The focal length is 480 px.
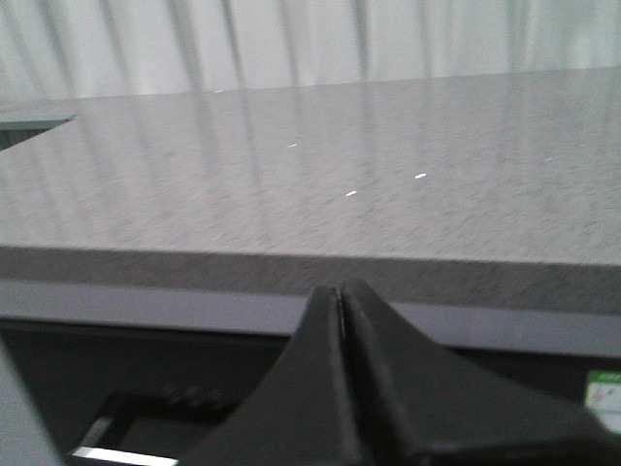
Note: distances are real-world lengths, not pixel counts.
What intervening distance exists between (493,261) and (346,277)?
0.327ft

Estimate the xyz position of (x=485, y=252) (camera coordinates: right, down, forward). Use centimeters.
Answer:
(12.6, 2.7, 32.4)

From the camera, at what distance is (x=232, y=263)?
37.1 cm

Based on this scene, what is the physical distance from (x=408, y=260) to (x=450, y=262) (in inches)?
1.07

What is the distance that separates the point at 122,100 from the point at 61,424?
2.012 feet

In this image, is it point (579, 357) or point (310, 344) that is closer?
point (310, 344)

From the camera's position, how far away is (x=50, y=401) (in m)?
0.51

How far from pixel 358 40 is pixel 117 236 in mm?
615

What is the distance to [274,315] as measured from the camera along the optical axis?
1.272ft

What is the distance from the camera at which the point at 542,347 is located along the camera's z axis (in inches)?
13.57

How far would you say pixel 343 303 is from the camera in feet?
0.34

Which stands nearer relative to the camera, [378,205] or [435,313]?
[435,313]

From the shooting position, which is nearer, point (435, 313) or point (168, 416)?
point (435, 313)

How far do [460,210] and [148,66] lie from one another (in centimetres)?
79.7

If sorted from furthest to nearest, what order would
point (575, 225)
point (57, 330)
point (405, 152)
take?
point (405, 152) → point (57, 330) → point (575, 225)

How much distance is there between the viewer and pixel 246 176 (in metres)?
0.50

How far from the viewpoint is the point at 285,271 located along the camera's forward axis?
1.189 feet

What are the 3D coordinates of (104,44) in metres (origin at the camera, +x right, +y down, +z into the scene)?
(-0.392, -0.340, 0.978)

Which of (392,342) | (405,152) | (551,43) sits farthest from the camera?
(551,43)

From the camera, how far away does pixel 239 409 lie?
6.3 cm

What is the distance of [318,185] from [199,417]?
0.830ft

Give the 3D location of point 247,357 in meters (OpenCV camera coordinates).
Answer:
(-0.044, 0.128, 0.423)

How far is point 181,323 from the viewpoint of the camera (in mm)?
419
